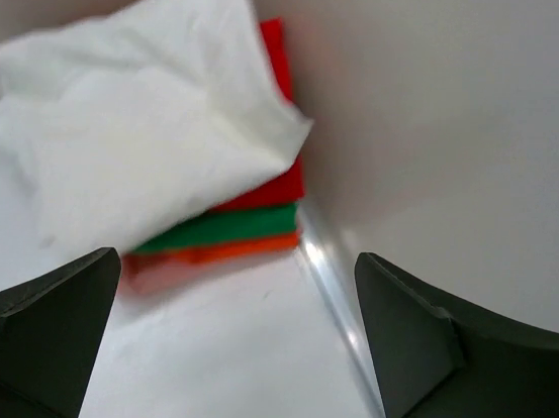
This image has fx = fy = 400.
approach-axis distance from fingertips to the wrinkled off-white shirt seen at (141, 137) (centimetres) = 19.1
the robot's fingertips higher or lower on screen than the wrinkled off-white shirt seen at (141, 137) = lower
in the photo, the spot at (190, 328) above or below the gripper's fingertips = below
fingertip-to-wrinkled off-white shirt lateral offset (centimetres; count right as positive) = -9.2
